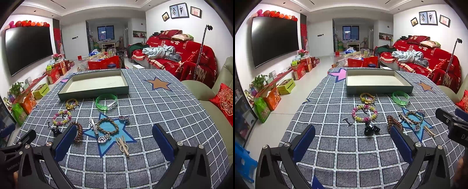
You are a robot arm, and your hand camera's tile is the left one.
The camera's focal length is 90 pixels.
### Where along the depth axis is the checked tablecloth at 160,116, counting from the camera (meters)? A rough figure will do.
0.24 m or so.

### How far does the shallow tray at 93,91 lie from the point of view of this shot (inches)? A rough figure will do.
The depth is 13 in.

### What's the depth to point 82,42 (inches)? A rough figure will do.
Its depth is about 152 in.

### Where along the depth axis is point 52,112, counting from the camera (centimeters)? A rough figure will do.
Close to 28 cm.

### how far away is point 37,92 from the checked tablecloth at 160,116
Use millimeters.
Roughly 2019 mm.

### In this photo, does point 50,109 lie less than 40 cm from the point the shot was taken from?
Yes

